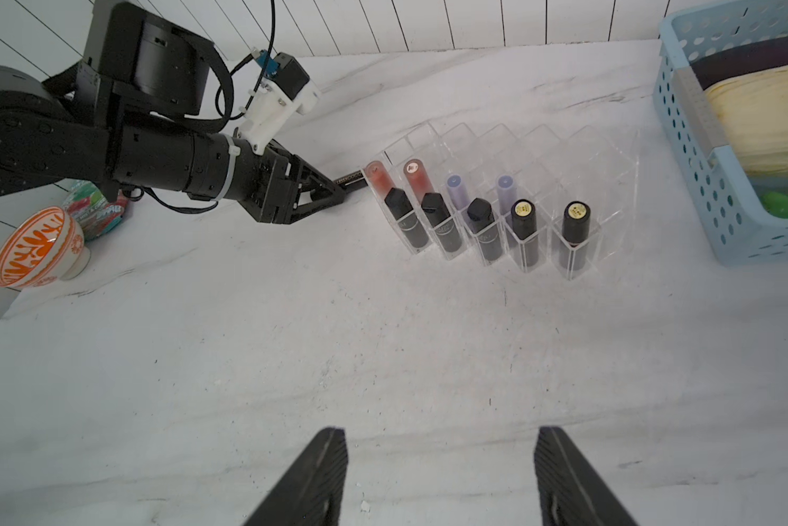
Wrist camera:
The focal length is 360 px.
left or right to line up w/ the organizer at (544, 180)?
Answer:
Right.
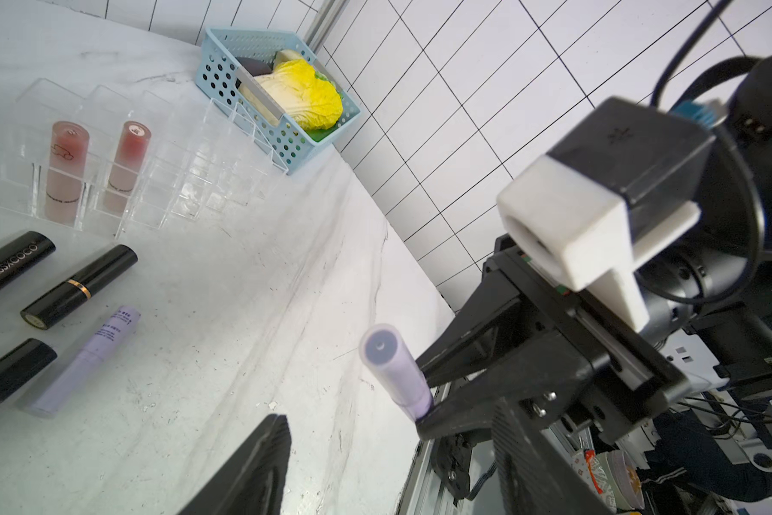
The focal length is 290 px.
left or right to line up w/ the light-blue perforated basket at (293, 140)?
Answer:
Left.
